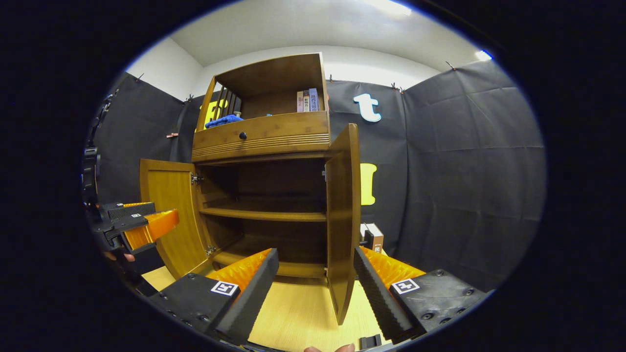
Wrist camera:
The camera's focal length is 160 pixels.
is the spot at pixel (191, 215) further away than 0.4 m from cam yes
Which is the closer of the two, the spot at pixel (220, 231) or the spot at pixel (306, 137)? the spot at pixel (306, 137)
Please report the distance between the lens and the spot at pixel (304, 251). roughly 0.712 m
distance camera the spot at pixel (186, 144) roughly 0.950 m
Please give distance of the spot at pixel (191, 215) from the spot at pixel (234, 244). roughly 0.363 m
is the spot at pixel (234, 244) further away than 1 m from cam no
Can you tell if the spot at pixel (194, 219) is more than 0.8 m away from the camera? no
